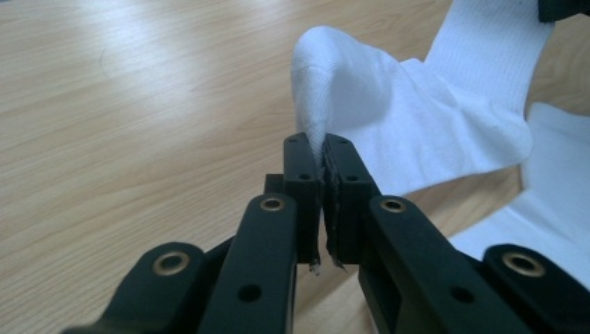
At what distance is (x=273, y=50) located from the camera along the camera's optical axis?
276mm

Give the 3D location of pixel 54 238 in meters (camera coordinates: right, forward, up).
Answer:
(-0.125, 0.156, -0.037)

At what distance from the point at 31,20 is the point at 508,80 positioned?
0.396 metres

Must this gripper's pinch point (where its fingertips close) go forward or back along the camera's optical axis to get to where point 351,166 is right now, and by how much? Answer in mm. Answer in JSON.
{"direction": "back", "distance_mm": 19}

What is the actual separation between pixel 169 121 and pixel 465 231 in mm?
206

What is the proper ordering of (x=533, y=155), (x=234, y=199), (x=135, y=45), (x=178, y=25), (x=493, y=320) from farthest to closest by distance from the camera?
(x=178, y=25), (x=135, y=45), (x=533, y=155), (x=234, y=199), (x=493, y=320)

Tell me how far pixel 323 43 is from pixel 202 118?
5.05 inches

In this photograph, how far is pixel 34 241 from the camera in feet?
0.507

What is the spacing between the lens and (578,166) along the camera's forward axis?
221 mm

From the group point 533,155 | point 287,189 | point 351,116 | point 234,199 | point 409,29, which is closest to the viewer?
point 287,189

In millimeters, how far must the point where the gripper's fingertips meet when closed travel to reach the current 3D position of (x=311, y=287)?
81

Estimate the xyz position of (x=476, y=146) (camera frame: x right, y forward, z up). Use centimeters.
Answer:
(11.5, 19.1, 1.3)

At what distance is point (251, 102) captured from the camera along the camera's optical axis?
0.232m

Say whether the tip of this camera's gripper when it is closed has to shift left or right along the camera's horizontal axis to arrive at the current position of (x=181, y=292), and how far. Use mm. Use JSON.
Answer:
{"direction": "left", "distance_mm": 25}

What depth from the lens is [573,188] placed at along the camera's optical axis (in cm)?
20.8

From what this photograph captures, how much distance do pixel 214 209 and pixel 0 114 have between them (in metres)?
0.165

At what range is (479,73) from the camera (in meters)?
0.209

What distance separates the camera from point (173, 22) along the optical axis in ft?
0.952

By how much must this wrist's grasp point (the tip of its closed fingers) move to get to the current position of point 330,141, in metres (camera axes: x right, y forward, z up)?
(0.007, -0.003, 0.004)

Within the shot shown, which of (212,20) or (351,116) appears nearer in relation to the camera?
(351,116)

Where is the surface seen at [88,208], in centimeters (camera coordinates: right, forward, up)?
(-11.6, 16.8, -2.3)

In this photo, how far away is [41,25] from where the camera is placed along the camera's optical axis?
10.52 inches

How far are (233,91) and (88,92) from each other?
106mm

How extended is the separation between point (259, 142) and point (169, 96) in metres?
0.082

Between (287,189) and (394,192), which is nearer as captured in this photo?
(287,189)

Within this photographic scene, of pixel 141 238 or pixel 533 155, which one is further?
pixel 533 155

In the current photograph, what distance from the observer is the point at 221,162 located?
0.641 ft
